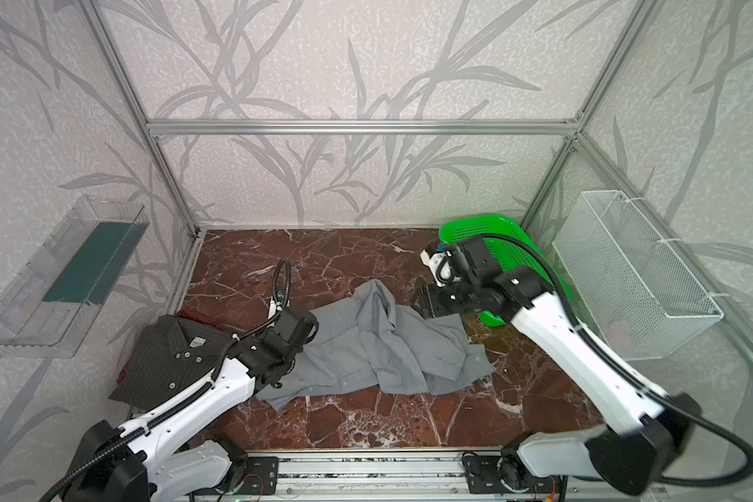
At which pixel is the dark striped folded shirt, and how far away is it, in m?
(167, 345), 0.887 m
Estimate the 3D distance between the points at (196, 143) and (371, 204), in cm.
58.9
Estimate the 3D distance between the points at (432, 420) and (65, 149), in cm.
100.9
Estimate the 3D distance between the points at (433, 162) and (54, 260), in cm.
99.8
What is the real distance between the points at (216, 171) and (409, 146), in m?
0.609
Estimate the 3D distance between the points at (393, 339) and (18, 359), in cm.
76.0
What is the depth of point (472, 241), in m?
0.576
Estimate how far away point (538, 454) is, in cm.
60.8
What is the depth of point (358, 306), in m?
0.989
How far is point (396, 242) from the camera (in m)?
1.217
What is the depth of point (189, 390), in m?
0.495
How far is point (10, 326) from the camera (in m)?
0.597
